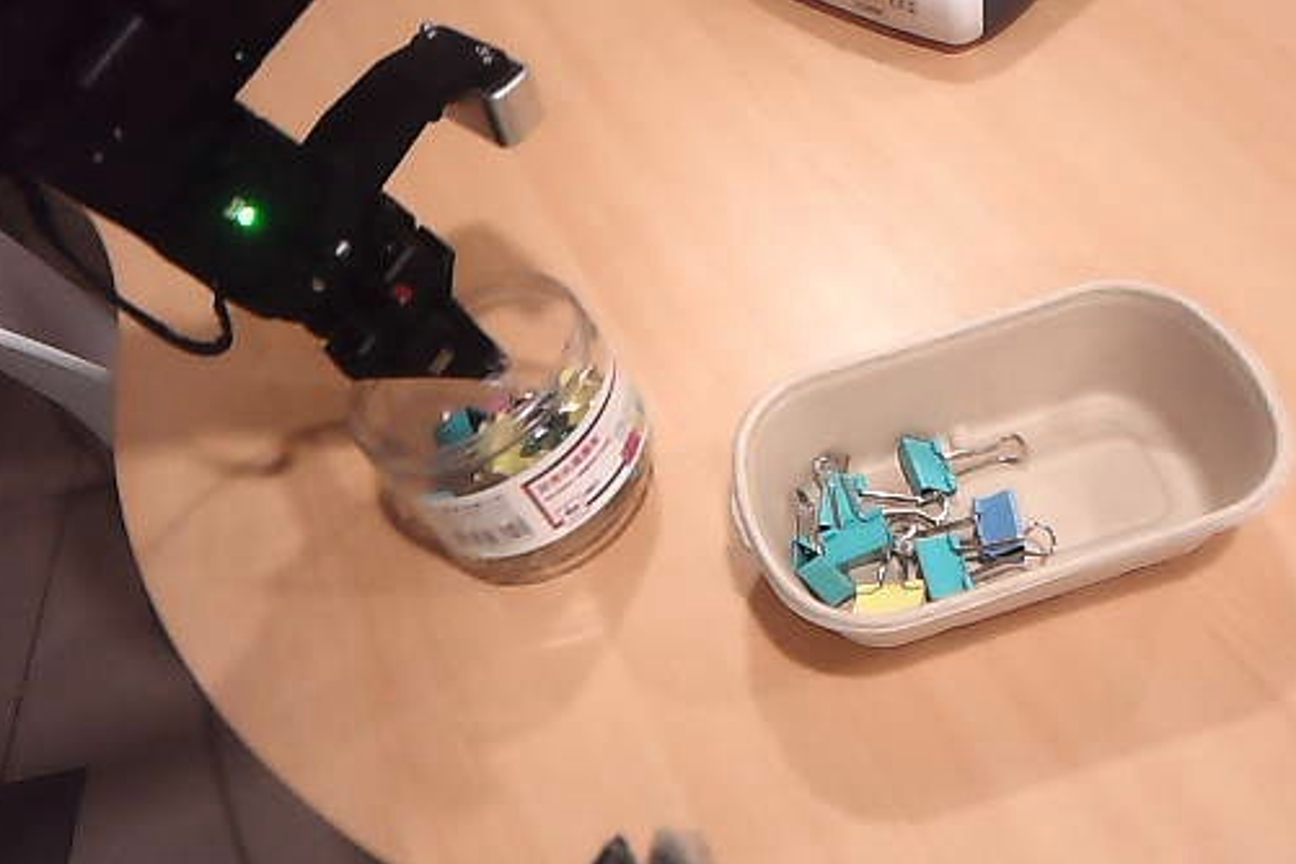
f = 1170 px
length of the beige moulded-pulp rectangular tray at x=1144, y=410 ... 192 mm
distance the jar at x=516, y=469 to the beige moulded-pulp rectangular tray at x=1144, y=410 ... 245 mm
